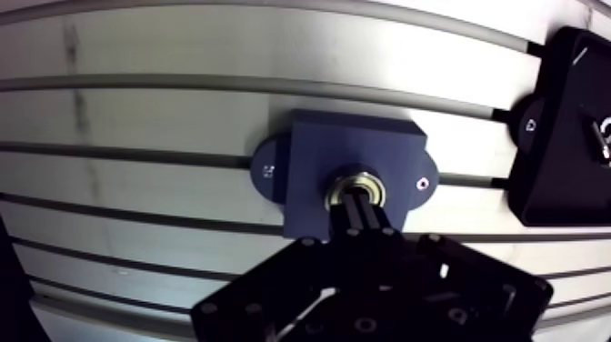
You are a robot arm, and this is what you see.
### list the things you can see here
gripper, metal ring, dark blue block, black tray, slotted metal surface

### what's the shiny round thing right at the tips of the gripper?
a metal ring, looks like a bearing

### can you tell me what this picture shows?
a black gripper holds a metal ring at a dark blue block on a slotted metal surface, with a black tray off to the right.

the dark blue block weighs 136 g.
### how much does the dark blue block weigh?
136 g

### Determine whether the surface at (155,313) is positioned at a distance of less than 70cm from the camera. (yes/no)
Yes.

